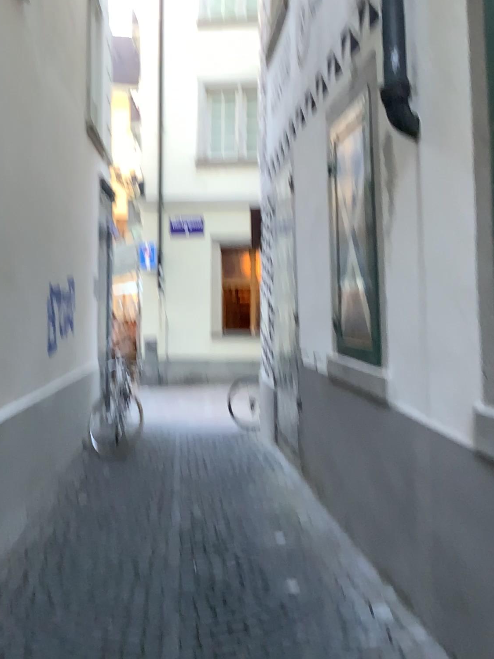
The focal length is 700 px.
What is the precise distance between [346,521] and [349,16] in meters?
3.00

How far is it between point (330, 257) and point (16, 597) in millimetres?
2764

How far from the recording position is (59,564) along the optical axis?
153 inches

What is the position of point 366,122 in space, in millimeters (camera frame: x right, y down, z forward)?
(643, -1118, 3749)

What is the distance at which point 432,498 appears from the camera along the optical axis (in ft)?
9.74

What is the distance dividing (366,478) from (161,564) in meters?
1.24

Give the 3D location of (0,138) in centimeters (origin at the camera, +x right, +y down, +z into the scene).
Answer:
(-145, -112, 402)

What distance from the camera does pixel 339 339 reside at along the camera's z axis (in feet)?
14.9

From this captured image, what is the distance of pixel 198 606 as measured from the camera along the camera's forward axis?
3.43 m

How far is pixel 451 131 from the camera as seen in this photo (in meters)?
2.64

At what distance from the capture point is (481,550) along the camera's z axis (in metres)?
2.48

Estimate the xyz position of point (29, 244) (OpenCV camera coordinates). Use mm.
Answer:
(-1544, -606, 4907)

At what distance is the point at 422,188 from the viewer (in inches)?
118

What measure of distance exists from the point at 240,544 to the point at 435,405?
1.89 meters

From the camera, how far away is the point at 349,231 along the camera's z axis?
4.21m

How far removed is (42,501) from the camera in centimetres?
495

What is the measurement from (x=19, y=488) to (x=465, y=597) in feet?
9.39
